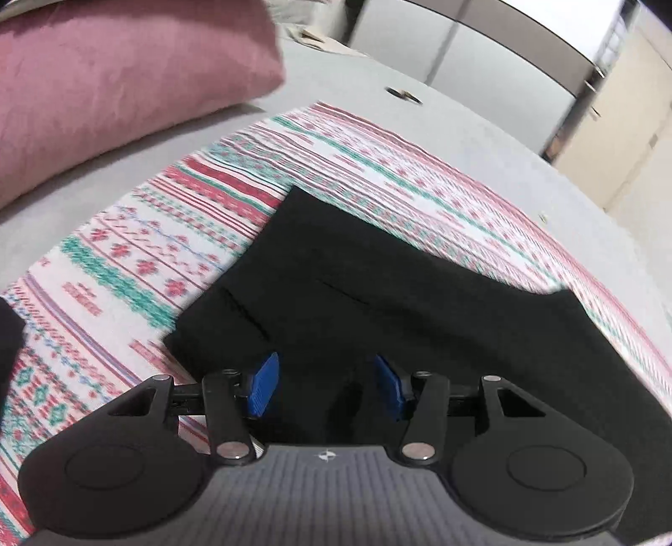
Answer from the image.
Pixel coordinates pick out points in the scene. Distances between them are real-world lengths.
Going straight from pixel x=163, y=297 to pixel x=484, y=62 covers 197.9 centimeters.
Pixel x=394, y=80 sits 88.7 centimeters from the camera.
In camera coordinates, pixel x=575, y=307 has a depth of 30.1 centimeters.
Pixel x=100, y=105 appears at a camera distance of 19.0 centimeters.
